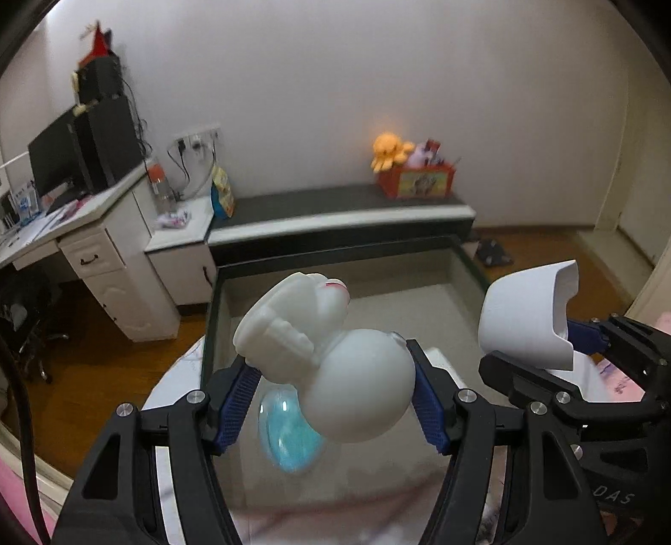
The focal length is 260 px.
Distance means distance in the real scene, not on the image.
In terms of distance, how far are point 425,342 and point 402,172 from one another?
944 millimetres

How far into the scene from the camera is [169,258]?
89.4 centimetres

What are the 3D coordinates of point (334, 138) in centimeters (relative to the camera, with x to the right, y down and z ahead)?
(-0.2, -60.6, 108.0)

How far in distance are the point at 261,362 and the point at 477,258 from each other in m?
1.587

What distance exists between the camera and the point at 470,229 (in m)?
1.092

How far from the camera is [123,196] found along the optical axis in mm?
710

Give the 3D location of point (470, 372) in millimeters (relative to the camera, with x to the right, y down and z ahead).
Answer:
(130, 95, 215)

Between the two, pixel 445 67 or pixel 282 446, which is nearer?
pixel 282 446

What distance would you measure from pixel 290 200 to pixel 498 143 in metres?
1.235

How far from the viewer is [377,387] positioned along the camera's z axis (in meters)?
0.073

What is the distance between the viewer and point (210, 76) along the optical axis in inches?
30.32

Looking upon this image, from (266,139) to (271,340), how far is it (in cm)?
116.5

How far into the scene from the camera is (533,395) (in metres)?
0.073

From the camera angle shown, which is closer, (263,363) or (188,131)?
(263,363)

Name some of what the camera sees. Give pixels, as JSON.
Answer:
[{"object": "open tray", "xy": [471, 256]}]

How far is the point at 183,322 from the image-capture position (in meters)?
1.107

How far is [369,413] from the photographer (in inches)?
2.82

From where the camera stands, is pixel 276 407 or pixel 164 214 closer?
pixel 276 407
